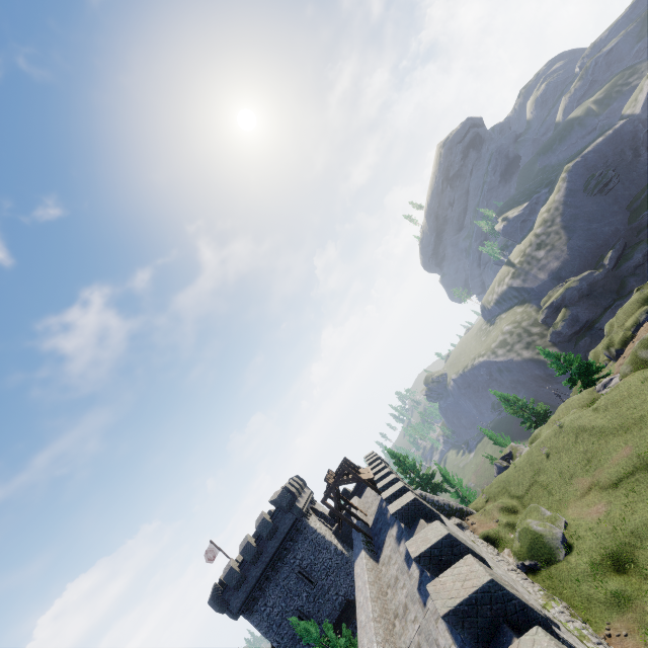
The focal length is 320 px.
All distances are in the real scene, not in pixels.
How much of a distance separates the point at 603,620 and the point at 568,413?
75.4 ft

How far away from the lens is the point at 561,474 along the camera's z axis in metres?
28.8

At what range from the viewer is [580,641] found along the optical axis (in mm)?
14859

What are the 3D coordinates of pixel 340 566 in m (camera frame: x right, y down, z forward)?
(1.60, 23.15, 30.94)

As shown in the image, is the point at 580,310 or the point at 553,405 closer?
the point at 580,310

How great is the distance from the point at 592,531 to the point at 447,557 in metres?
19.9

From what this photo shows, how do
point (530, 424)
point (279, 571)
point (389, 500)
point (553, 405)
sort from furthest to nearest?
point (553, 405) → point (530, 424) → point (279, 571) → point (389, 500)

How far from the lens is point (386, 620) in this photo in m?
13.0

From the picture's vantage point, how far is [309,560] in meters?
31.2

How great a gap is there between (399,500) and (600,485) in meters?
19.8

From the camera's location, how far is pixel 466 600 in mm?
6660

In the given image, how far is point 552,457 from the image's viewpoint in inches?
1236

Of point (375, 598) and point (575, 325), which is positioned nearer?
point (375, 598)

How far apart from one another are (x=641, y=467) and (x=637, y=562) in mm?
6582

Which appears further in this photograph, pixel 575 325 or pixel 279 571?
pixel 575 325

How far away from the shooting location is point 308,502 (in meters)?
36.8

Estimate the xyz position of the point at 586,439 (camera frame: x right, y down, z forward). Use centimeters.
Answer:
(2314, 1021, 2853)

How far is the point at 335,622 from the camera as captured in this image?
2964cm

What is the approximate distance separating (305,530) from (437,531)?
26.5m

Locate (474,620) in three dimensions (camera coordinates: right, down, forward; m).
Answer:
(3.04, 5.99, 6.55)

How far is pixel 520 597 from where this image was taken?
22.1 feet

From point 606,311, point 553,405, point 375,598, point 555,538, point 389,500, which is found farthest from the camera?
point 553,405

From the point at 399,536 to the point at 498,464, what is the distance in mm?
27652
